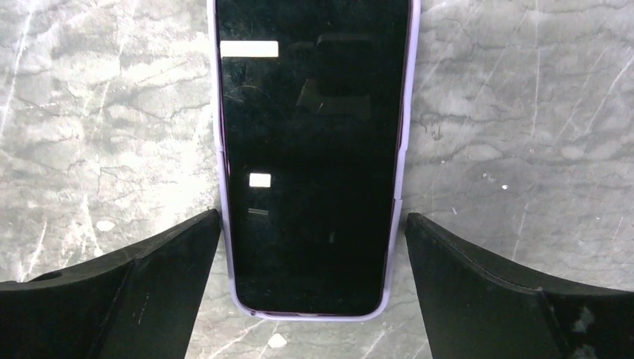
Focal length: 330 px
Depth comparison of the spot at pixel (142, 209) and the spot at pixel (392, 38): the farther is the spot at pixel (142, 209).
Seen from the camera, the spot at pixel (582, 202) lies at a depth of 148 millimetres.
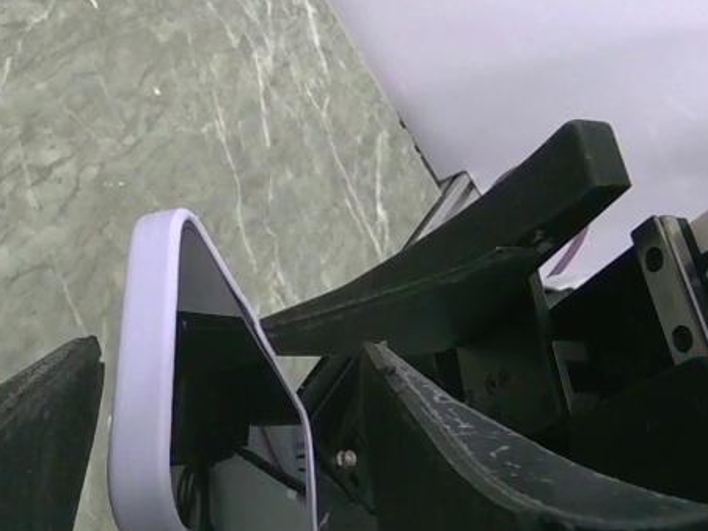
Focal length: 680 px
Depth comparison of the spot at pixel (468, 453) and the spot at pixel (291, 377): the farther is the spot at pixel (291, 377).
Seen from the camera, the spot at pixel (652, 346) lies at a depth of 178 millimetres.
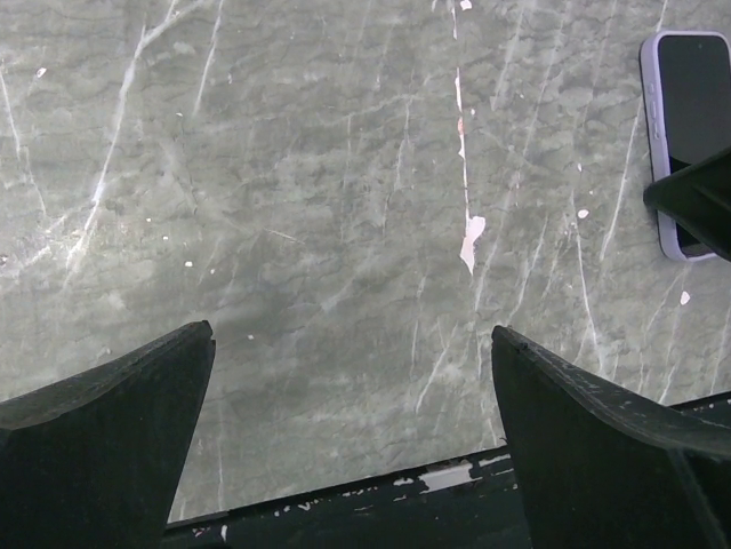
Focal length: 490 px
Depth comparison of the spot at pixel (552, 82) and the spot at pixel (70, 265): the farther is the spot at pixel (552, 82).
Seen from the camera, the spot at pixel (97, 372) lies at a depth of 102 millimetres.
